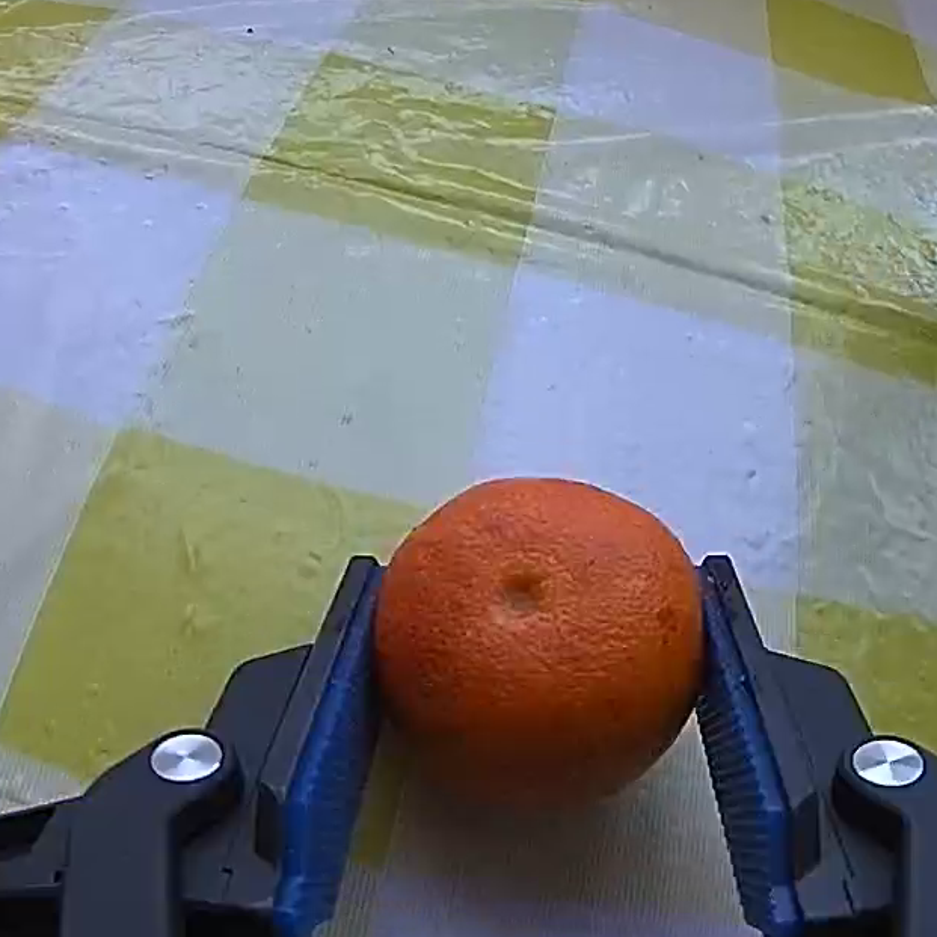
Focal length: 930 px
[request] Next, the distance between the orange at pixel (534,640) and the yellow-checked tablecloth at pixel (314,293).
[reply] 8.9 cm.
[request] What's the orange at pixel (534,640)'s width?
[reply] 3.8 cm.
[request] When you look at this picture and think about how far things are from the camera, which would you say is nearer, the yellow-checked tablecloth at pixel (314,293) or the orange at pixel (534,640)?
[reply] The orange.
